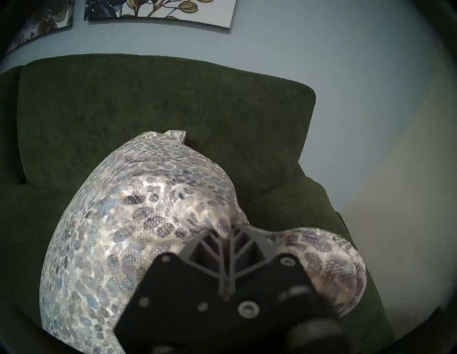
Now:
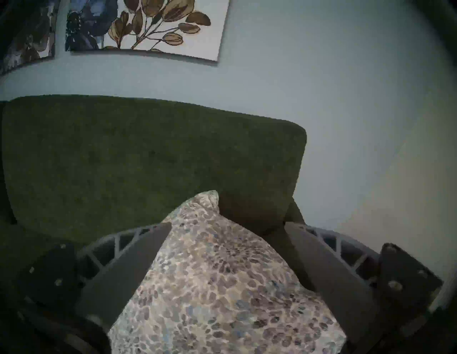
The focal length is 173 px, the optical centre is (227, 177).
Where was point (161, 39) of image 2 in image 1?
[176, 7]
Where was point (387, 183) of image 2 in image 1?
[394, 163]
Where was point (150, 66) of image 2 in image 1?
[165, 32]
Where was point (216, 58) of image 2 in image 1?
[229, 25]
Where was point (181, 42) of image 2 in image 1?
[196, 10]
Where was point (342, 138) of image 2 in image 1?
[352, 112]
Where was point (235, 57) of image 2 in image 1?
[247, 24]
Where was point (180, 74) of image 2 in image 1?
[194, 40]
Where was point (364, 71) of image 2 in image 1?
[373, 46]
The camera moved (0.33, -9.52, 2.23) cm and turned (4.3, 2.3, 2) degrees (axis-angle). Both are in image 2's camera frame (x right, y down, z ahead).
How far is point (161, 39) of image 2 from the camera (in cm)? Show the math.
Same point in image 1: (176, 7)
Lens distortion: too large to triangulate
Depth ~ 52.8 cm
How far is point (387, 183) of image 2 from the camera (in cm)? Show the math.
Same point in image 1: (394, 163)
Lens distortion: too large to triangulate
Depth ~ 100.8 cm
